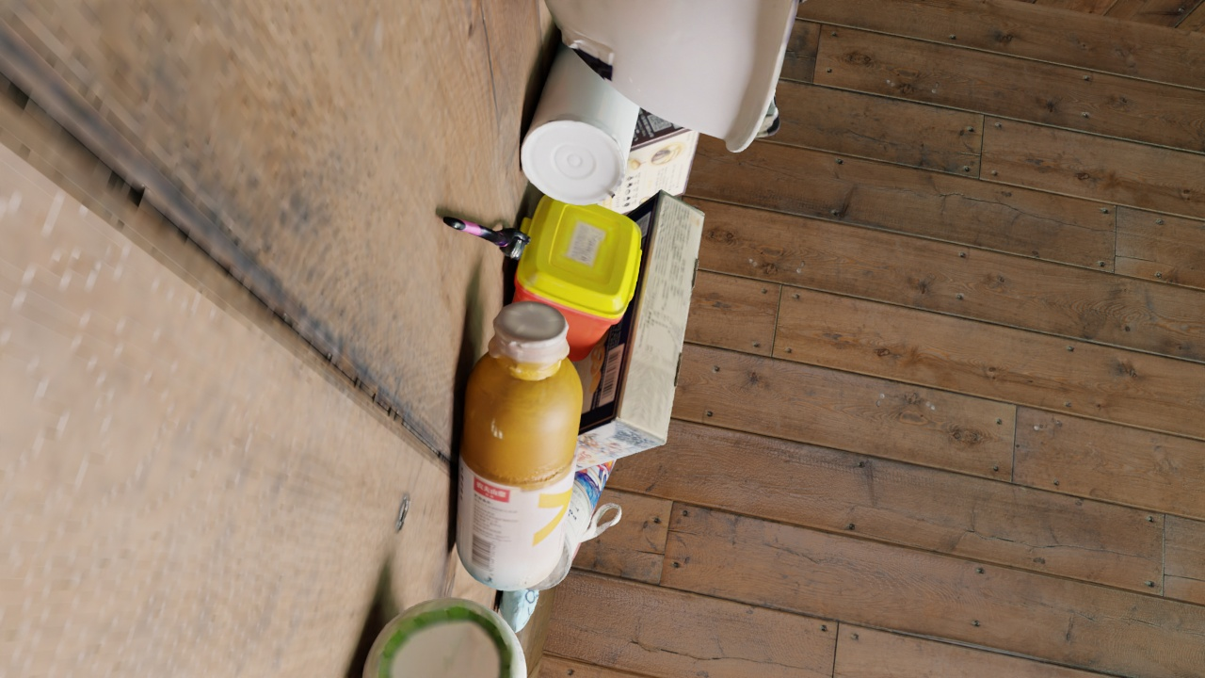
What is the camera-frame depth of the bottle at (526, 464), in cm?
49.5
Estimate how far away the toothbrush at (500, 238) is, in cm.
43.7
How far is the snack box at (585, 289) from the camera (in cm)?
57.4
